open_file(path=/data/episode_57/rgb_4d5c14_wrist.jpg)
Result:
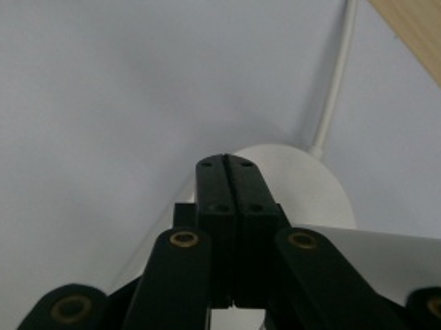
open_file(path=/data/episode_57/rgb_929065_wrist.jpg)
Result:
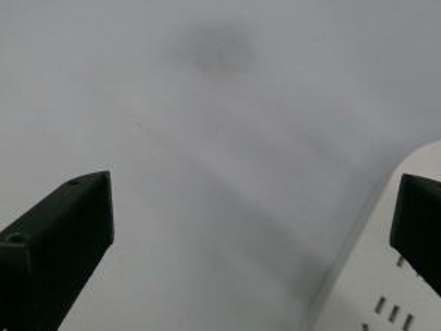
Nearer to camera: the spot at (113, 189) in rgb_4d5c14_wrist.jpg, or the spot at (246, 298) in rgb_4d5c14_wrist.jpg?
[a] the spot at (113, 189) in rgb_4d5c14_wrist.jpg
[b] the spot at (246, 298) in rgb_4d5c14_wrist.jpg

b

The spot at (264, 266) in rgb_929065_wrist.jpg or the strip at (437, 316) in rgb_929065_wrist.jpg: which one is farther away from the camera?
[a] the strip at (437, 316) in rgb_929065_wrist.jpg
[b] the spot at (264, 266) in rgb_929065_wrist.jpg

b

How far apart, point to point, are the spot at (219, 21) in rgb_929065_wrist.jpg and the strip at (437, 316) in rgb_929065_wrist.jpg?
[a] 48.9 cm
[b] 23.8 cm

b

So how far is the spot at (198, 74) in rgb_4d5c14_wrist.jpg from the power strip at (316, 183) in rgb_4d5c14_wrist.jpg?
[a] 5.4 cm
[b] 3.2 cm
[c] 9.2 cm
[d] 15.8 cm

c

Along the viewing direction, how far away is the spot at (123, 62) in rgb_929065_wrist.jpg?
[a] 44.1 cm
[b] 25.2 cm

b

